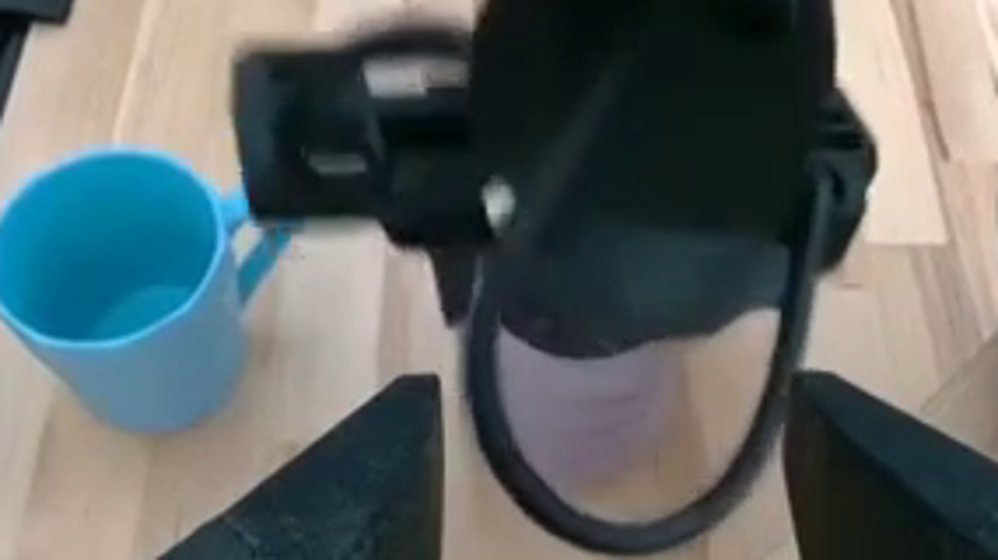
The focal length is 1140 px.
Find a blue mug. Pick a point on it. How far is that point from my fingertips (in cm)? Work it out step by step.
Where the fingertips would meet: pixel (630, 412), depth ≈ 10.9 cm
Blue mug: pixel (120, 285), depth ≈ 48.9 cm
Forward = object depth - fingertip depth = 48.9 - 10.9 = 38.0 cm
Right of the fingertips ≈ -18.3 cm
Down from the fingertips ≈ 1.0 cm
Total distance = √(forward² + right² + down²) = √(38.0² + (-18.3)² + 1.0²) = 42.2 cm
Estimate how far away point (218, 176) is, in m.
0.554
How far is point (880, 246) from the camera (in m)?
0.550
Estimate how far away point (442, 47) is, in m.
0.301
